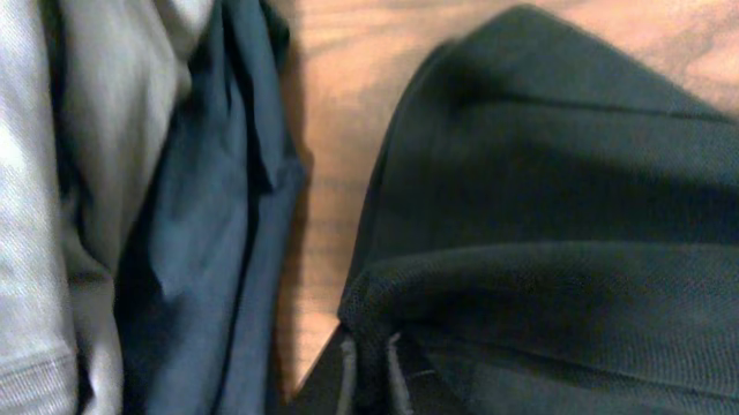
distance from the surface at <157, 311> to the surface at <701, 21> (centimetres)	21.7
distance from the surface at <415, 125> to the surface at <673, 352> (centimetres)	11.5
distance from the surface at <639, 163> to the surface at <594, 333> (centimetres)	6.1
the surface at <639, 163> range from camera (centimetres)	12.9
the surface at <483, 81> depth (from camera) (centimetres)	14.6
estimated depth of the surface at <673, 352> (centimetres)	11.7
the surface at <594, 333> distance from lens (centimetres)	12.2
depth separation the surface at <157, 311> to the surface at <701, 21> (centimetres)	3.0
